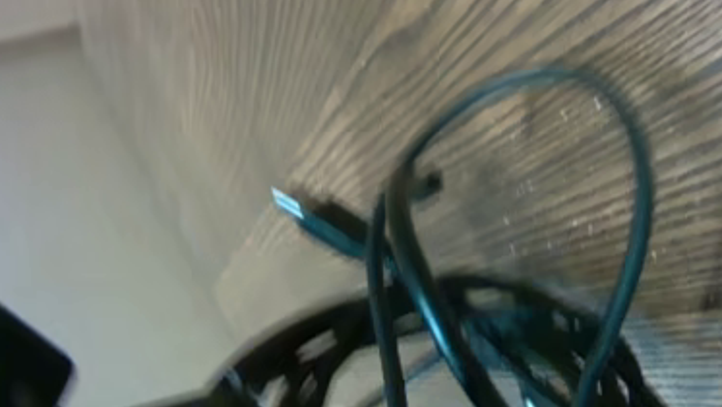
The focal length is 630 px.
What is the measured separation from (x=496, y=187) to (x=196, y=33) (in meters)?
0.286

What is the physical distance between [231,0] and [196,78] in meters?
0.135

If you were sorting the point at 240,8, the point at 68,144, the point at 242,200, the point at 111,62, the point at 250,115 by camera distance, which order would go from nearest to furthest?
the point at 240,8 → the point at 250,115 → the point at 242,200 → the point at 111,62 → the point at 68,144

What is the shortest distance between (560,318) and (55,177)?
2.817 ft

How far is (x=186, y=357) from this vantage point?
0.881 meters

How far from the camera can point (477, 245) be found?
0.768 feet

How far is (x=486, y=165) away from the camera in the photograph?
0.683ft

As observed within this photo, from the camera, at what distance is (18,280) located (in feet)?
2.820

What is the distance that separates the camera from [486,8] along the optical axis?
179mm

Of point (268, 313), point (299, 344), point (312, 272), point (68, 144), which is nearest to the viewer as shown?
point (299, 344)

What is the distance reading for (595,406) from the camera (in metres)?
0.147

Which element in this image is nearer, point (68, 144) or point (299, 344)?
point (299, 344)

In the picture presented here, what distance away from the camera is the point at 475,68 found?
194 millimetres

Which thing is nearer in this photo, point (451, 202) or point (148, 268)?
point (451, 202)

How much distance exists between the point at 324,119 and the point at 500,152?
12.6 centimetres

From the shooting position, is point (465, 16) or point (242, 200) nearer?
point (465, 16)

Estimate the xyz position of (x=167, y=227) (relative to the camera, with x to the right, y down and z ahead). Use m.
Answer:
(-0.267, 0.035, 0.916)

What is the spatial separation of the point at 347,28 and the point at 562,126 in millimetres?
112

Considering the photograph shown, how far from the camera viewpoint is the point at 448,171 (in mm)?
231

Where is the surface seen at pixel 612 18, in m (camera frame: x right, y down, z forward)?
(0.059, -0.044, 0.143)

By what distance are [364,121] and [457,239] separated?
0.066 m

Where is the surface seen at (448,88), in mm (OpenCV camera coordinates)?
(30, -38, 210)

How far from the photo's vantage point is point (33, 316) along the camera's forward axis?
85.6 centimetres
